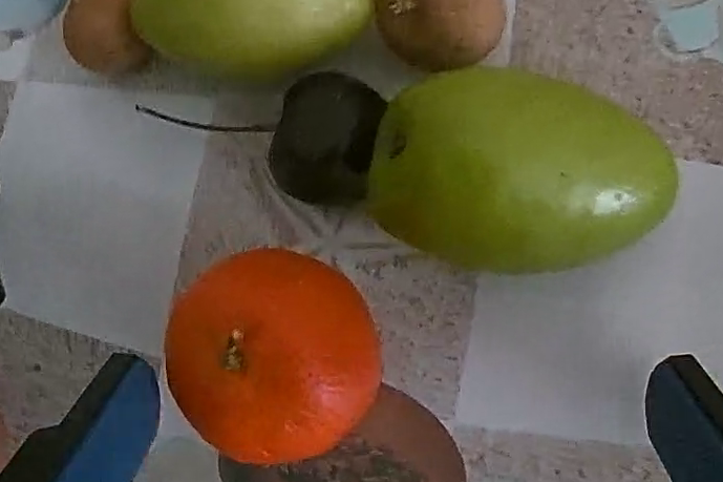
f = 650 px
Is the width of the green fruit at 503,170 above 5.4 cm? no
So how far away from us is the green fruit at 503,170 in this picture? 10.3 cm
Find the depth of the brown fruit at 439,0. 12.1 cm
